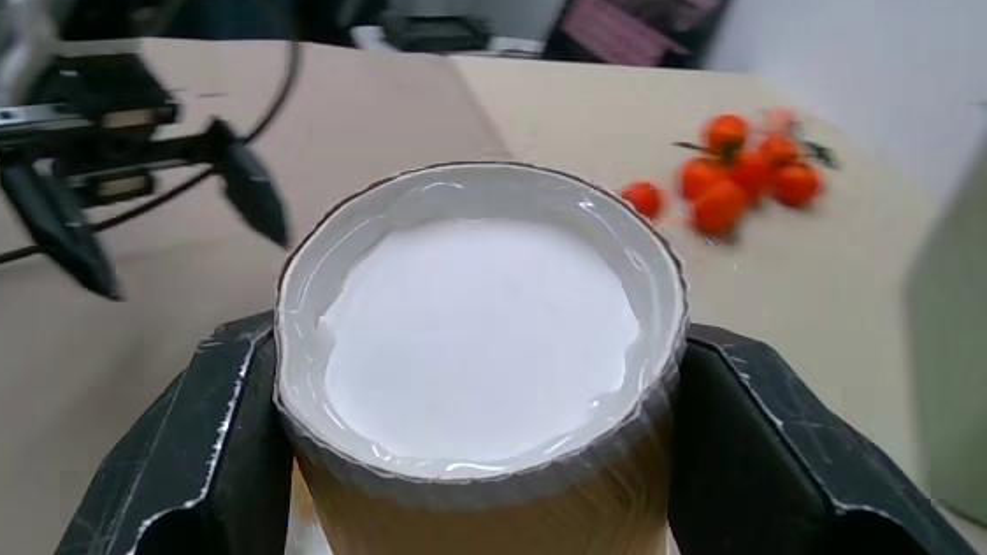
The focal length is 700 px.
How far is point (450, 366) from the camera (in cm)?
8.7
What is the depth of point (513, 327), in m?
0.09
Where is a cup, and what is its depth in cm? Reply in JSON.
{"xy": [482, 318], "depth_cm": 9.1}
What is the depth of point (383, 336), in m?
0.09
